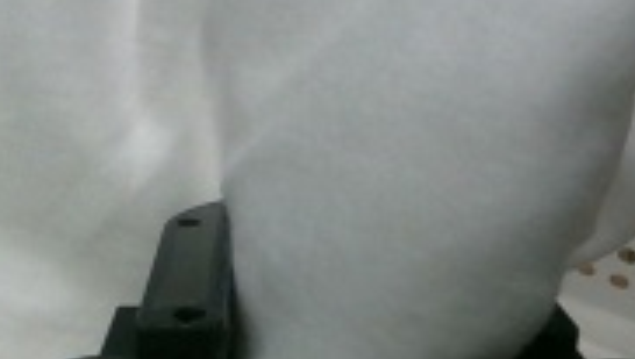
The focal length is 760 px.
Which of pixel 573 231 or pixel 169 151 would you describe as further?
pixel 169 151

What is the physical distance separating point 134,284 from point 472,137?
0.177ft

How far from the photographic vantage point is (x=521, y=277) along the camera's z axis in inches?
2.63

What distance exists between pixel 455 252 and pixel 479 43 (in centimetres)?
1.8

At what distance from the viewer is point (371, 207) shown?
70mm

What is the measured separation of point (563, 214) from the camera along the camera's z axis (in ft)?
0.215

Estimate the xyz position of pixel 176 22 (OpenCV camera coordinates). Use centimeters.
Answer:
(-1.9, -2.1, 10.2)

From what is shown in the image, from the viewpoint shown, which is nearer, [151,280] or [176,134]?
[151,280]

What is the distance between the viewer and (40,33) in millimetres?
105

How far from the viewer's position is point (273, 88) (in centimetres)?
8.7

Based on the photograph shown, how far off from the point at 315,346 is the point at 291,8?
0.038 meters

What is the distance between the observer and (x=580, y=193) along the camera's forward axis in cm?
6.6

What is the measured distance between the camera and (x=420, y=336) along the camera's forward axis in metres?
0.068

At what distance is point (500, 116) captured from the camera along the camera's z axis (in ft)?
0.210

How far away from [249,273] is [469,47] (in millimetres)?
33

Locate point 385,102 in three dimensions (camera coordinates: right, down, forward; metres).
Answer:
(0.006, -0.007, 0.071)

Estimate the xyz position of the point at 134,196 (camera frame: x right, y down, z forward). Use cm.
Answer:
(-2.4, 0.2, 9.9)

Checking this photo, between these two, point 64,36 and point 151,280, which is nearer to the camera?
point 151,280

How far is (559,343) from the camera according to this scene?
0.259ft

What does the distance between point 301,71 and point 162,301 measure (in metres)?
0.029
